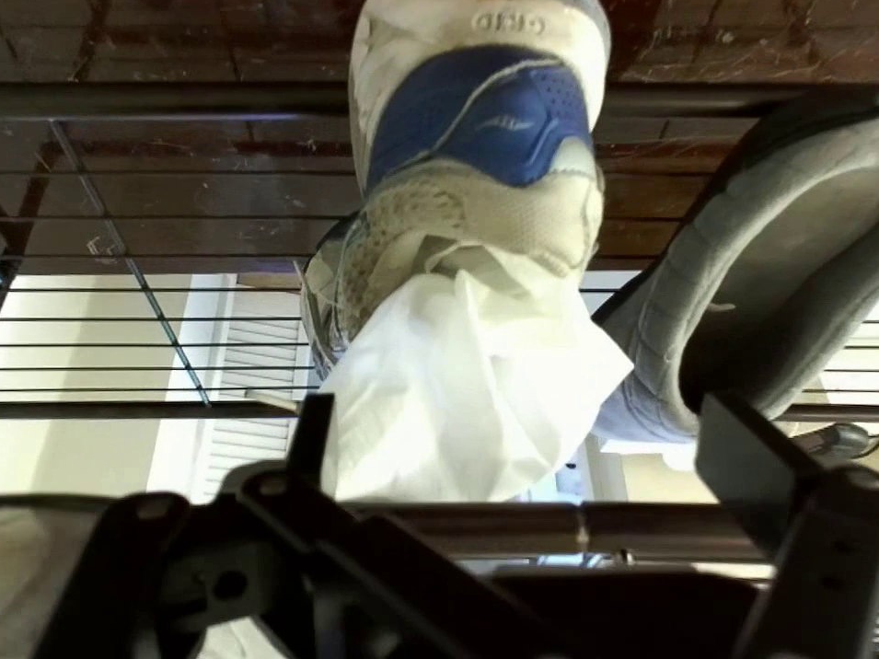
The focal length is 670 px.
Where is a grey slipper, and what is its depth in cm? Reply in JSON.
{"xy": [828, 204], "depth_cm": 26.6}
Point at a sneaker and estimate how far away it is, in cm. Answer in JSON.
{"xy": [477, 71], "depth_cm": 19.3}
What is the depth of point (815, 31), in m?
0.401
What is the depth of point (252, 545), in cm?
11.2
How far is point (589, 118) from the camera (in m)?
0.222
